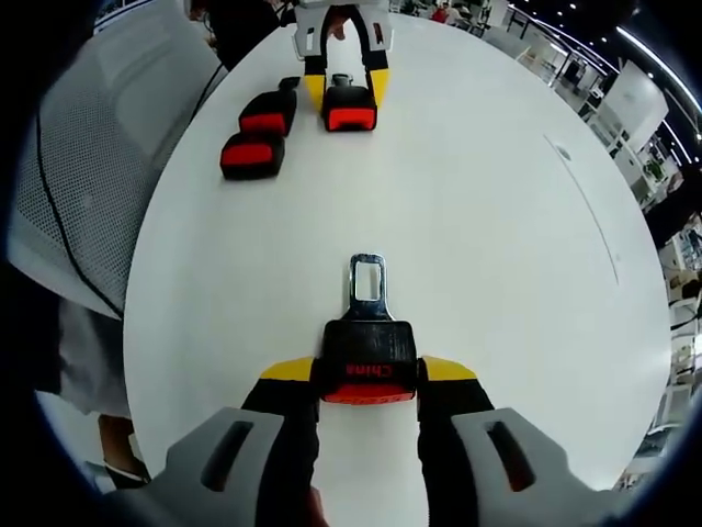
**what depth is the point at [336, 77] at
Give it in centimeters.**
24.2 cm

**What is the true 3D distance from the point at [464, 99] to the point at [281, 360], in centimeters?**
44.1 cm

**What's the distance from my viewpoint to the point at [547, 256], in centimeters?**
18.0 cm

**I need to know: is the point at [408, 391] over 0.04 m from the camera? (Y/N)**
Y

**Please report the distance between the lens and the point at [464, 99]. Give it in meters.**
0.296 m

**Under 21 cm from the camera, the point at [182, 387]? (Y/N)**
Y

